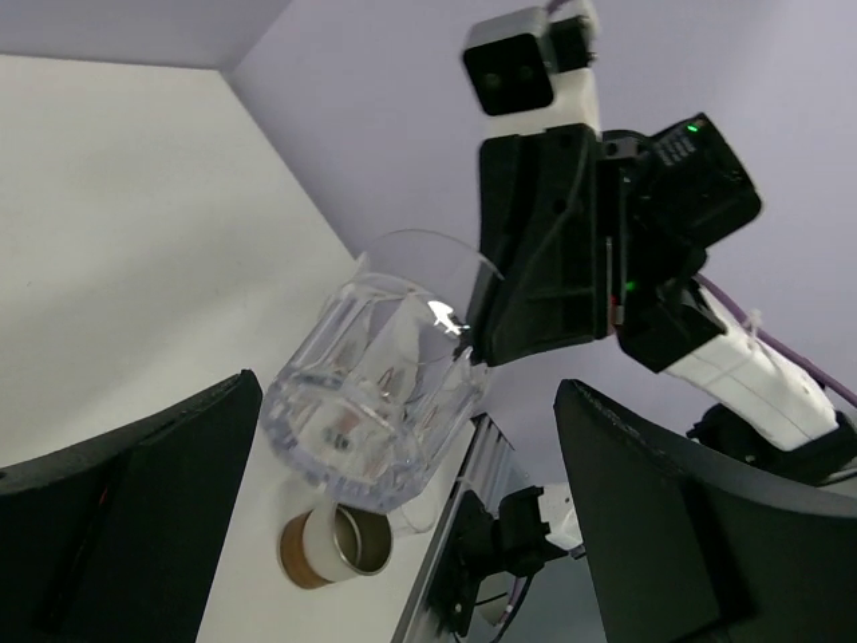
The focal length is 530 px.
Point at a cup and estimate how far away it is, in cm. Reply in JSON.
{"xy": [335, 543], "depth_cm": 44.2}
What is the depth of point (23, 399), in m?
0.38
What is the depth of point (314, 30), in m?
0.78
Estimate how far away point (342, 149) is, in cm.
83.4
